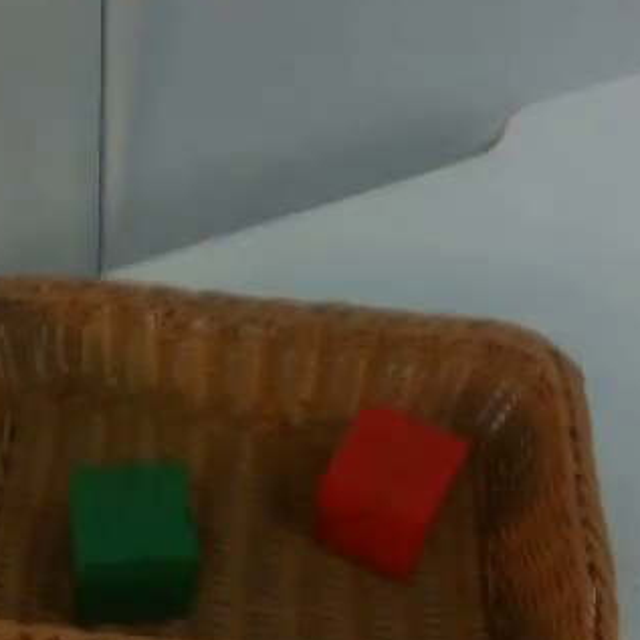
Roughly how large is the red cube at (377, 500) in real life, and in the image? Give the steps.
True size ≈ 6.6 cm
Edges: (353, 556), (414, 419)
Apparent size = √((414 - 353)² + (556 - 419)²) = 150 px
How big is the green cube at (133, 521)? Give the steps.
True size ≈ 6.5 cm
Edges: (131, 465), (139, 621)
Apparent size = √((139 - 131)² + (621 - 465)²) = 156 px
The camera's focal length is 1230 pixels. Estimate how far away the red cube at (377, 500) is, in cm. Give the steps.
Distance from the camera = focal length × true size / apparent size = 1230 × 6.6 / 150 = 54.1 cm
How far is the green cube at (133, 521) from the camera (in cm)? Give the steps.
Distance from the camera = focal length × true size / apparent size = 1230 × 6.5 / 156 = 51.2 cm
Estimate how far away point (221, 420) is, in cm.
60.1
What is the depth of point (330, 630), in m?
0.533
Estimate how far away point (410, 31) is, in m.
0.692
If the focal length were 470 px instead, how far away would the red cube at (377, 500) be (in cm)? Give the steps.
Distance from the camera = focal length × true size / apparent size = 470 × 6.6 / 150 = 20.7 cm
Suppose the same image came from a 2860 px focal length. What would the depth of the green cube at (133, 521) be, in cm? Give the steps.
Distance from the camera = focal length × true size / apparent size = 2860 × 6.5 / 156 = 119.2 cm
